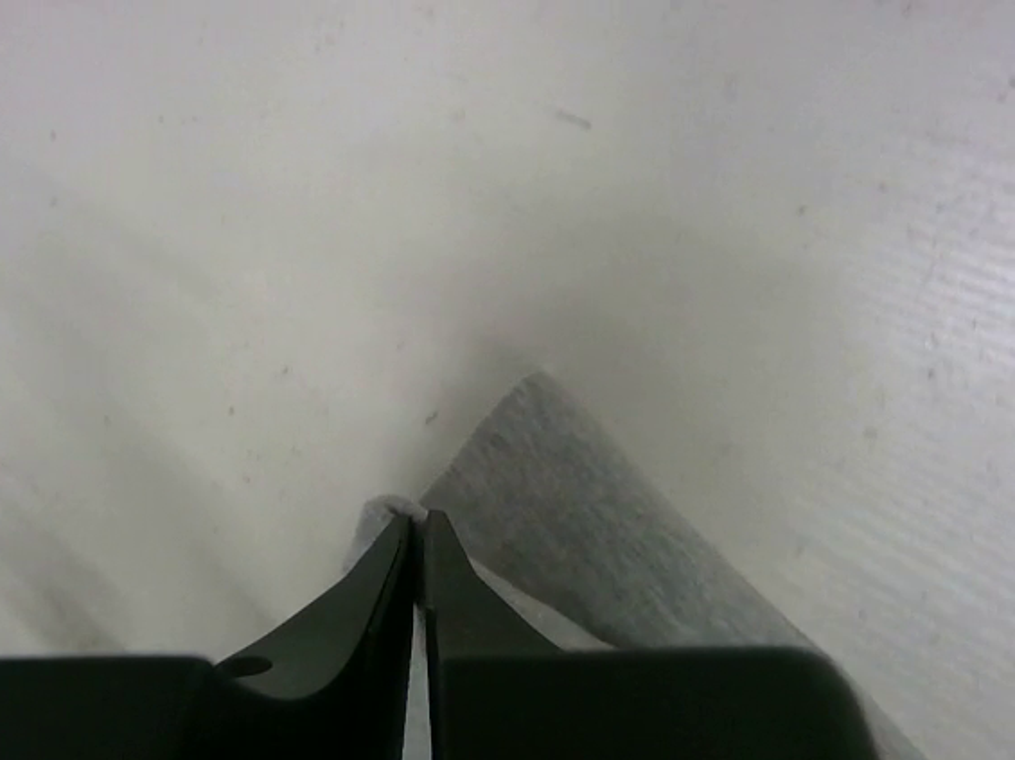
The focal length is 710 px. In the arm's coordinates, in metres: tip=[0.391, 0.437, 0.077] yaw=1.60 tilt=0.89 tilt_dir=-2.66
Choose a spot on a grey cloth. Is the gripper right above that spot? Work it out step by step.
Grey cloth: at (561, 525)
Going straight down, the gripper lands at: (514, 492)
Offset right in the picture: about 0.014 m
Offset up in the picture: about -0.008 m
Picture right, in the arm's axes = (cos(yaw), sin(yaw)) = (cos(1.60), sin(1.60)) = (-0.029, 1.000)
Picture up, in the arm's axes = (-sin(yaw), cos(yaw)) = (-1.000, -0.029)
Move = offset right * picture right + offset up * picture up = 0.014 * (-0.029, 1.000) + (-0.008) * (-1.000, -0.029) = (0.008, 0.014) m
Target = tip + move = (0.391, 0.437) + (0.008, 0.014) = (0.399, 0.451) m
Distance to move = sqrt(0.008^2 + 0.014^2) = 0.016 m
Lined up (within 0.02 m)? 0.016 < 0.02, so yes
